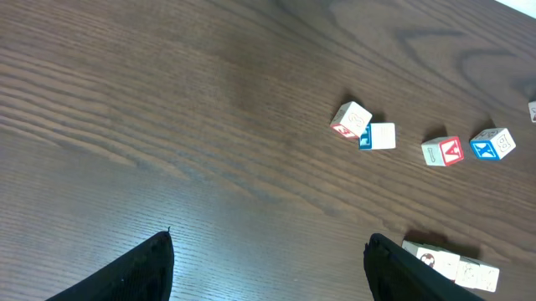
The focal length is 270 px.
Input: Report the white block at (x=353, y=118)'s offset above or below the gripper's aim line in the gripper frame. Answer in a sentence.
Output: The up/down offset of the white block at (x=353, y=118) from the tool axis, in the gripper frame, is 3 centimeters down.
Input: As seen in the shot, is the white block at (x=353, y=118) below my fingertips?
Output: No.
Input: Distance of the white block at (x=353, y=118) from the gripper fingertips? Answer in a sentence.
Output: The white block at (x=353, y=118) is located 24 centimeters from the end effector's fingertips.
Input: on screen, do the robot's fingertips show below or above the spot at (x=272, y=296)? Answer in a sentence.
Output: In the image, the robot's fingertips are above the spot at (x=272, y=296).
